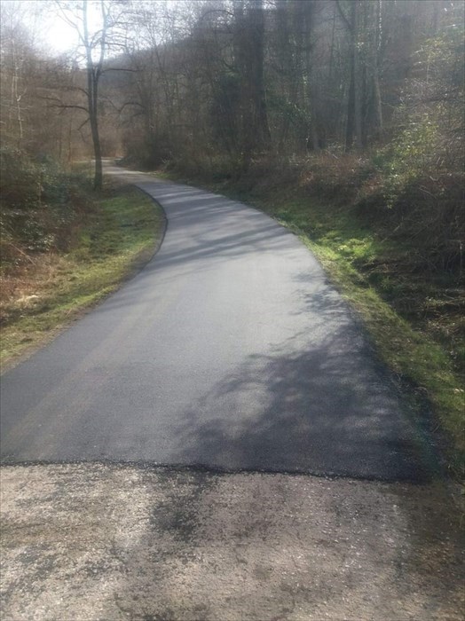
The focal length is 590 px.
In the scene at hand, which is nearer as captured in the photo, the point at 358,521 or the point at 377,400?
the point at 358,521

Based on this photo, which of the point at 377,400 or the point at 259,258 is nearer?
the point at 377,400

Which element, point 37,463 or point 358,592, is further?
point 37,463

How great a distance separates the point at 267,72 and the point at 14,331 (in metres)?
27.7

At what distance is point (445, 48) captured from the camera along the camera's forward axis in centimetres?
998

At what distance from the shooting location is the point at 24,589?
3.58 m

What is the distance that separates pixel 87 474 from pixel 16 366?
317 centimetres

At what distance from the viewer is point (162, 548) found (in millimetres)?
3832

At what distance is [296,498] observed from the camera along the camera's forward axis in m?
4.29

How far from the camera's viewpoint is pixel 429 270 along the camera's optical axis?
10445 millimetres

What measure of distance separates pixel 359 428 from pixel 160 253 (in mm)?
10828

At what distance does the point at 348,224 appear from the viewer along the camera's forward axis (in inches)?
656

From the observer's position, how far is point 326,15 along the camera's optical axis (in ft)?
103

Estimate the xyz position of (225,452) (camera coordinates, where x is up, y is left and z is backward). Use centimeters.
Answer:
(-120, 6, -498)

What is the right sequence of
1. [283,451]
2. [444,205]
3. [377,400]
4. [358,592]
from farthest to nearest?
[444,205] → [377,400] → [283,451] → [358,592]

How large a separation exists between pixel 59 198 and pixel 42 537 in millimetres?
18447

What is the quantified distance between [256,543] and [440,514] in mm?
1283

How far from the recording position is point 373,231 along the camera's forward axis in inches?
588

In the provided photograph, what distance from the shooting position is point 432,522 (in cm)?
393

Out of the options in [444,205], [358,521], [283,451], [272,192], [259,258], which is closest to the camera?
[358,521]

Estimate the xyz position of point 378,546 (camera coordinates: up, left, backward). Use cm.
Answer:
(-148, -92, -372)

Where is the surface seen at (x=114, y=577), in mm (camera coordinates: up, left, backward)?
(-1623, 716, -3602)

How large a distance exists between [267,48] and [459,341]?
1143 inches
